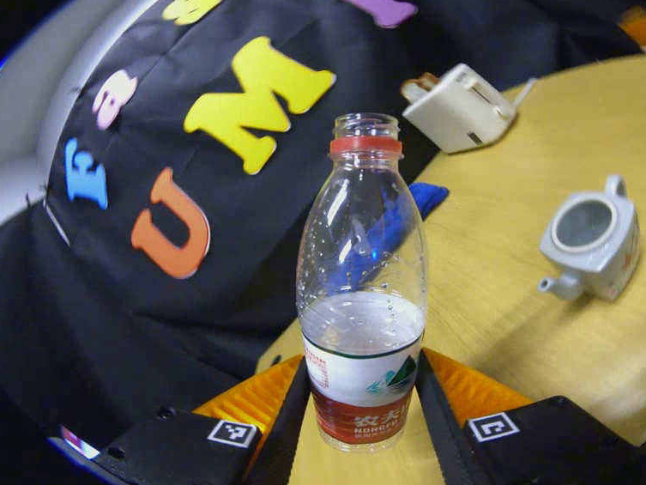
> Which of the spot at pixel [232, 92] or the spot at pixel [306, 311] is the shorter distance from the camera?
The spot at pixel [306, 311].
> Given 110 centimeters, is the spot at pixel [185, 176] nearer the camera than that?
yes
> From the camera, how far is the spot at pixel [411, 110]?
Depth: 47.1 centimeters.
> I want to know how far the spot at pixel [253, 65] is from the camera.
52.4 centimeters.
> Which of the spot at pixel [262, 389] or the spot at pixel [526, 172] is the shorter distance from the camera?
The spot at pixel [262, 389] sits closer.
